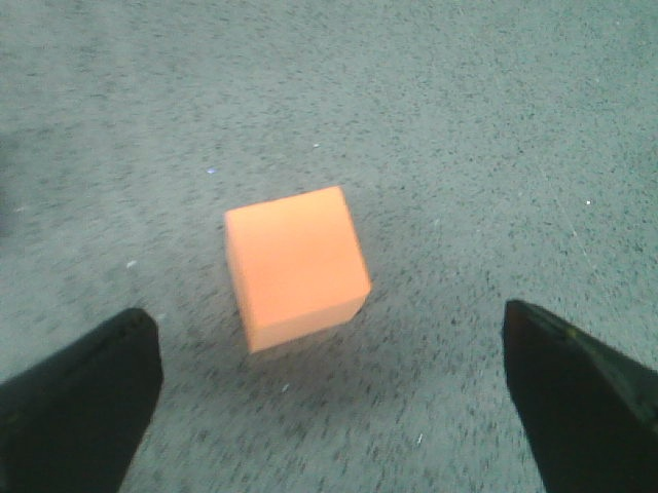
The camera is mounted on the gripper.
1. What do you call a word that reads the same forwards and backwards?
A palindrome.
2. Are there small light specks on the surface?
Yes, there are.
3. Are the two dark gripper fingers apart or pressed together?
They are apart.
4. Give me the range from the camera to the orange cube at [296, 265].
23.5 centimetres
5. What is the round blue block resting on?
The block is an orange cube, not round and blue; it's on a grey-green surface.
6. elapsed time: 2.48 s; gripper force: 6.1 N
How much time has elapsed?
2.48 s
